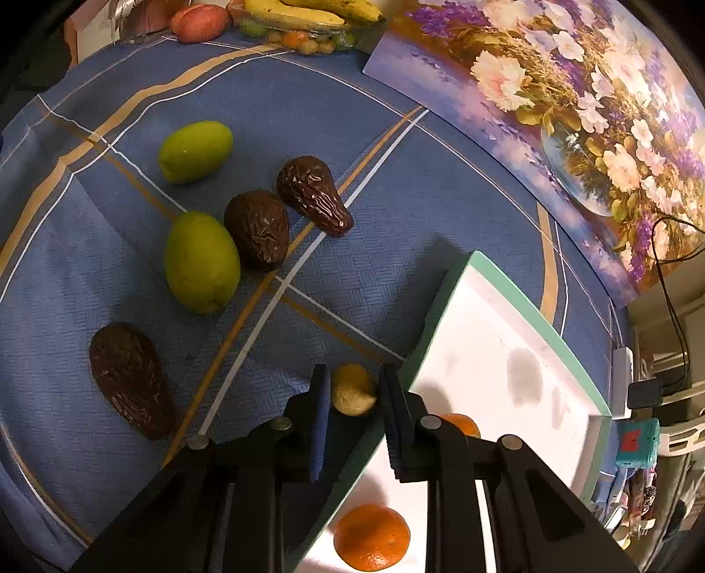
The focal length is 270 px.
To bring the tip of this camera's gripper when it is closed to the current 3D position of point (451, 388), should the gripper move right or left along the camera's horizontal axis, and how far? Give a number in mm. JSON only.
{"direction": "right", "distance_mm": 62}

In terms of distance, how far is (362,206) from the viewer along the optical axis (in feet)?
0.575

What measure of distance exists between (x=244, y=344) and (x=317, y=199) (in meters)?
0.087

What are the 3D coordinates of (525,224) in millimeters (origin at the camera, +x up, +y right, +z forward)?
(86, 193, 244)

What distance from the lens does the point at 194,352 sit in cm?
11.7

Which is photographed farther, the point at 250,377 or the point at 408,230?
the point at 408,230

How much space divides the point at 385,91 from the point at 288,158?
0.190 meters

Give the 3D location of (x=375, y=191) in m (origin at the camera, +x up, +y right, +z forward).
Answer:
(0.079, 0.018, 0.183)

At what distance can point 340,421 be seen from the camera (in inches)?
5.13

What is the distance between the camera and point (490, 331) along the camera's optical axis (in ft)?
0.588

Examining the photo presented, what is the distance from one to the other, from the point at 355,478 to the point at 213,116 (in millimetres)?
263

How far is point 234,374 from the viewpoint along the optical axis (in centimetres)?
12.1

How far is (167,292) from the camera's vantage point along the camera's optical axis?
0.119 m

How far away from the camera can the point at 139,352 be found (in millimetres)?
88

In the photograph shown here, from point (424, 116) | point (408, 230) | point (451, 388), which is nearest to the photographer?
point (451, 388)

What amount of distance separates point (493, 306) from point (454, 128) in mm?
238

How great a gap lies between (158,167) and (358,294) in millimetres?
165

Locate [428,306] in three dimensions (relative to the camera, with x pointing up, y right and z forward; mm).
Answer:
(-3, 50, 169)

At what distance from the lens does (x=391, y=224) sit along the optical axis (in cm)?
17.8

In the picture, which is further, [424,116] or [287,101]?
[424,116]

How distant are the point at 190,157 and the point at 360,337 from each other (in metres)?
0.146

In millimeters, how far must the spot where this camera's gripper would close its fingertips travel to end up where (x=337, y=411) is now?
21

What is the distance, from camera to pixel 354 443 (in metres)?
0.129

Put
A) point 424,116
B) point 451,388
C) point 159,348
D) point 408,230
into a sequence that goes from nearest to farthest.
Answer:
point 159,348
point 451,388
point 408,230
point 424,116

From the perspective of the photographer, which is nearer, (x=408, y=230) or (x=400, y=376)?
(x=400, y=376)

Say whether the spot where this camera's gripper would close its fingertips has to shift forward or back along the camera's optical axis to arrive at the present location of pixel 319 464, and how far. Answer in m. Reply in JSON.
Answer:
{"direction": "back", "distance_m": 0.062}

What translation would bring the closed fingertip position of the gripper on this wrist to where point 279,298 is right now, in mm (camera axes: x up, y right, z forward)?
(39, -39, 11)
